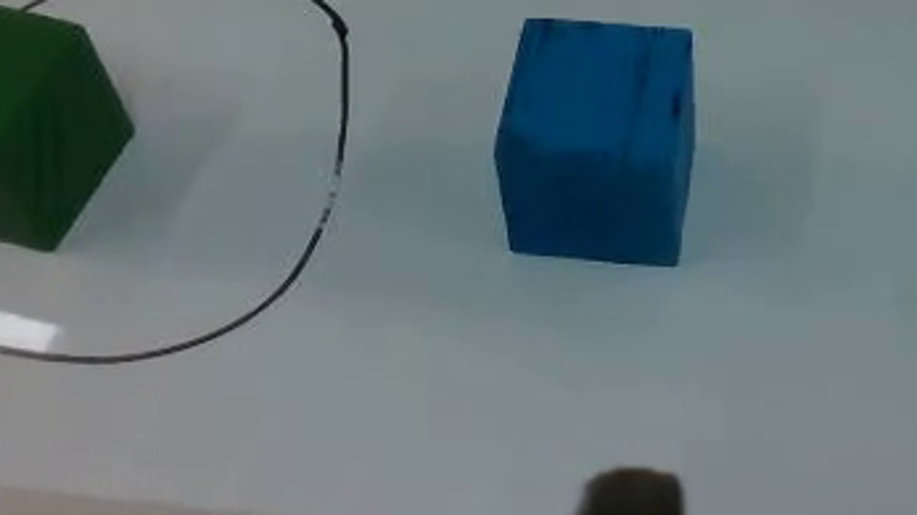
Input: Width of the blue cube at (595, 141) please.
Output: approx. 5.3 centimeters
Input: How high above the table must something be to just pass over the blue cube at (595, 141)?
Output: approx. 5.7 centimeters
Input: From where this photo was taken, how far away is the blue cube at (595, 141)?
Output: approx. 43.4 centimeters
